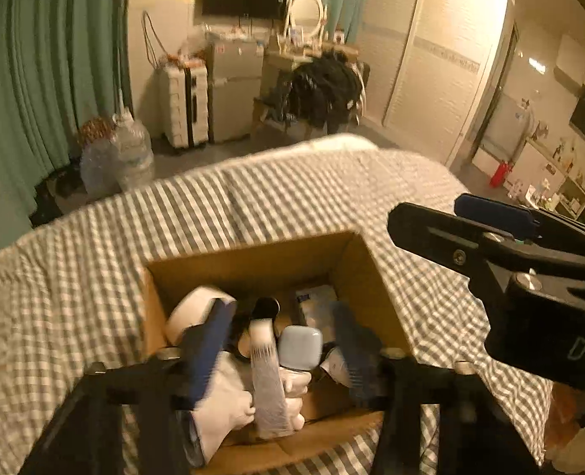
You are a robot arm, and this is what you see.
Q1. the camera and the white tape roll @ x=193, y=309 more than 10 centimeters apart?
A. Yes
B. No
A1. A. Yes

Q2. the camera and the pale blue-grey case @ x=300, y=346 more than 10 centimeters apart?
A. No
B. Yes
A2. B. Yes

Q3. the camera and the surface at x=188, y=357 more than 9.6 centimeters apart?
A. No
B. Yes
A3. A. No

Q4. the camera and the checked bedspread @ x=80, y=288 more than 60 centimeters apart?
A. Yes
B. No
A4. B. No

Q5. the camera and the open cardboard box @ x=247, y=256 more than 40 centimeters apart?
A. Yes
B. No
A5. B. No

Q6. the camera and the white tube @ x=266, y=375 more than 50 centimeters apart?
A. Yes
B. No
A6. B. No

